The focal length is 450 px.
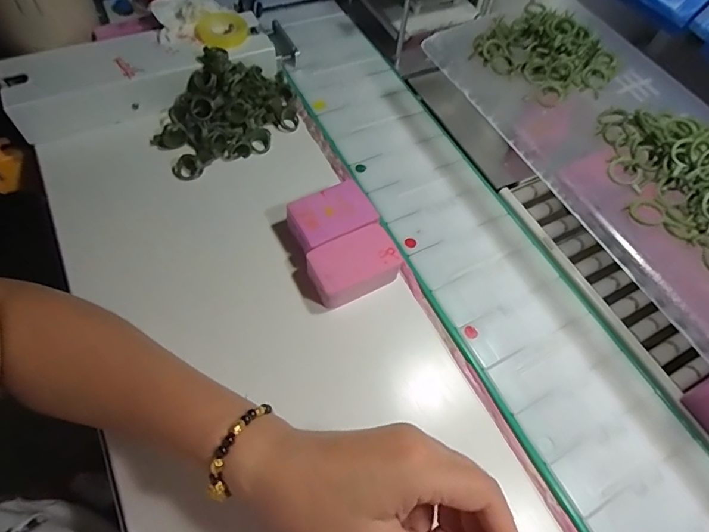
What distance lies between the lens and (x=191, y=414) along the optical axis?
24.6 centimetres

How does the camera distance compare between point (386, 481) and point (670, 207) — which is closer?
point (386, 481)

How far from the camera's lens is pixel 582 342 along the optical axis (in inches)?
14.41

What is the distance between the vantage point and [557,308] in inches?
14.98

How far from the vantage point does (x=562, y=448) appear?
0.324 m

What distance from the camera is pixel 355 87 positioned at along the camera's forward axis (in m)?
0.493

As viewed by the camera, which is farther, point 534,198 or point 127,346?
point 534,198

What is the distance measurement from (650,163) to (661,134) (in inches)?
0.84

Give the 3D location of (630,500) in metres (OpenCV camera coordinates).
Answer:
(0.190, 0.161, 0.311)

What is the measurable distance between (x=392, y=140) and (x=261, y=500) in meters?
0.349

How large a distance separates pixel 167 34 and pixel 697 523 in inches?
23.72

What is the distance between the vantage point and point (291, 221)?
0.379m

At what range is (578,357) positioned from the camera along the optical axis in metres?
0.359

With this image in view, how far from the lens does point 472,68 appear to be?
15.51 inches

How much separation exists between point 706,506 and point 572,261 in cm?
20.5

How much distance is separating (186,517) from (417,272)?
247 mm

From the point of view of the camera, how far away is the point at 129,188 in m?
0.449

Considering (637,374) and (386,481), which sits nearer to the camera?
(386,481)

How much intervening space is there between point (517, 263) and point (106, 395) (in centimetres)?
32.8

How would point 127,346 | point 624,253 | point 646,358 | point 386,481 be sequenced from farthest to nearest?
point 646,358 > point 624,253 > point 127,346 > point 386,481

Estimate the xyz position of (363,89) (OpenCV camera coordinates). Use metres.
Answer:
(0.009, -0.193, 0.494)

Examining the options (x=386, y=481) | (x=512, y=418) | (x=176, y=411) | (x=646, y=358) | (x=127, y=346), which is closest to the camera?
(x=386, y=481)

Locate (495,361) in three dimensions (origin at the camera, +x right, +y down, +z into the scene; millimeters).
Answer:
(111, 75, 355)
